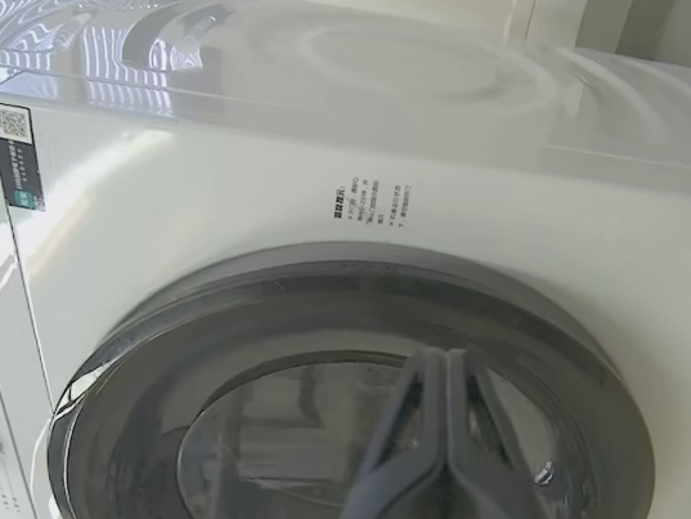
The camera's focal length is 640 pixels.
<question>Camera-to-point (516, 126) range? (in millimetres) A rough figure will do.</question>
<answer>417 millimetres</answer>
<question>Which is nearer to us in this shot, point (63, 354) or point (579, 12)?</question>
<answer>Point (63, 354)</answer>
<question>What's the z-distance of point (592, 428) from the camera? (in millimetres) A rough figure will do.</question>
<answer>412 millimetres</answer>
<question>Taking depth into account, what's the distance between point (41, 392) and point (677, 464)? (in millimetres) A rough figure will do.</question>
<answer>499 millimetres</answer>
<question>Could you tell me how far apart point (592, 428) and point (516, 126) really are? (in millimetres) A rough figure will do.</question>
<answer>212 millimetres</answer>
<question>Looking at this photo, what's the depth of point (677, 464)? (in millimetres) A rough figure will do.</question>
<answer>489 millimetres</answer>
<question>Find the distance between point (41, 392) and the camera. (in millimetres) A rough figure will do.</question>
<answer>487 millimetres</answer>
